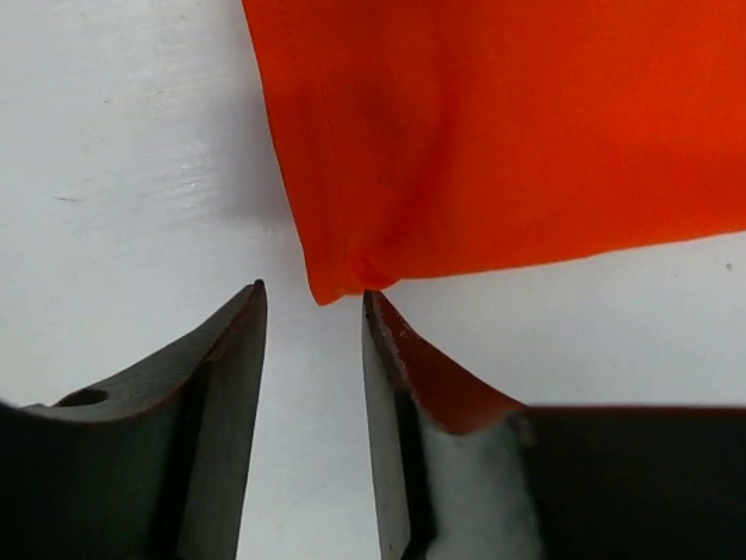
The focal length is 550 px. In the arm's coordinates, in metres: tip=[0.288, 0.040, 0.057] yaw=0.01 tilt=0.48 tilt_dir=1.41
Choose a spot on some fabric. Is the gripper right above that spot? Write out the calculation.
Fabric: at (512, 80)
Going straight down, the gripper lands at: (308, 235)
Offset right in the picture ~ 0.065 m
Offset up in the picture ~ 0.052 m
Picture right, in the arm's axes = (cos(yaw), sin(yaw)) = (cos(0.01), sin(0.01)) = (1.000, 0.010)
Picture up, in the arm's axes = (-sin(yaw), cos(yaw)) = (-0.010, 1.000)
Move = offset right * picture right + offset up * picture up = 0.065 * (1.000, 0.010) + 0.052 * (-0.010, 1.000) = (0.064, 0.053) m
New position = tip + move = (0.288, 0.040) + (0.064, 0.053) = (0.352, 0.093) m
Length of the move = sqrt(0.064**2 + 0.053**2) = 0.083 m
Lined up (within 0.02 m)? 0.083 >= 0.02, so no
